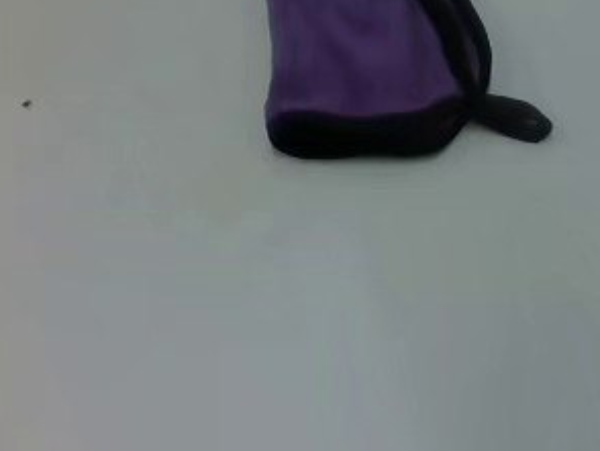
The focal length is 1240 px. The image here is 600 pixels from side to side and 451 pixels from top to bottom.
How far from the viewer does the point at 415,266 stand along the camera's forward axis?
54.2cm

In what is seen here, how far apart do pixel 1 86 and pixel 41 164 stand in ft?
0.169

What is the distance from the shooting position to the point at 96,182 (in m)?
0.577

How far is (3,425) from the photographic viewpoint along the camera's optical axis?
520mm

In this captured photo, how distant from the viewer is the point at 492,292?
20.98 inches

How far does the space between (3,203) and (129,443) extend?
0.438 ft

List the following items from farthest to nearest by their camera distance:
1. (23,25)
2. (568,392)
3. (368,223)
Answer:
(23,25) → (368,223) → (568,392)

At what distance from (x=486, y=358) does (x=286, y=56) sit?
0.582 feet

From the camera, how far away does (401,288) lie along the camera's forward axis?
537 millimetres

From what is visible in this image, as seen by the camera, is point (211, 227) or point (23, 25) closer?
point (211, 227)

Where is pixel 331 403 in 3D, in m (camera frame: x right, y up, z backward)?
(0.013, -0.073, -0.513)

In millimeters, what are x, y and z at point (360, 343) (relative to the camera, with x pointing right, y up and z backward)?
(25, -50, -525)

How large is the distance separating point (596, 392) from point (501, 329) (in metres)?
0.048

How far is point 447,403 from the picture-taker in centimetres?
50.8

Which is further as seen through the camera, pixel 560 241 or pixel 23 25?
pixel 23 25

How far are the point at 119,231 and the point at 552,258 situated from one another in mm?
192

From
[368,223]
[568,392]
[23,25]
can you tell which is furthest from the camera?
[23,25]

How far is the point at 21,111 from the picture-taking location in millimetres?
601

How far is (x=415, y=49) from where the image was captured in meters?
0.587

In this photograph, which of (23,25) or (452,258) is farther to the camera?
(23,25)

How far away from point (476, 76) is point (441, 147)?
0.125 ft

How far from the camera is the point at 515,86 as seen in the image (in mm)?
590

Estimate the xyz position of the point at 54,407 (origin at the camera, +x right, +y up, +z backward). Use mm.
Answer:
(-99, -74, -522)
